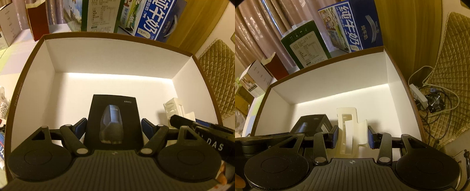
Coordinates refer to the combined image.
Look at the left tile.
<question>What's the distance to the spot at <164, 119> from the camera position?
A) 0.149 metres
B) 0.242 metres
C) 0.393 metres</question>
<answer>B</answer>
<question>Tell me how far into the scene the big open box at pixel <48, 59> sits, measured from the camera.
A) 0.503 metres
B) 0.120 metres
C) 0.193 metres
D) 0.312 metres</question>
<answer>C</answer>
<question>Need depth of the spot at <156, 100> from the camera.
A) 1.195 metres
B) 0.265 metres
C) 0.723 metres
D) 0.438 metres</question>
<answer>B</answer>
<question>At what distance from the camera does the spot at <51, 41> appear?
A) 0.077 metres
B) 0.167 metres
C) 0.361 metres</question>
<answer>B</answer>
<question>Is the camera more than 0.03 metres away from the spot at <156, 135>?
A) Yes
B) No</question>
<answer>A</answer>
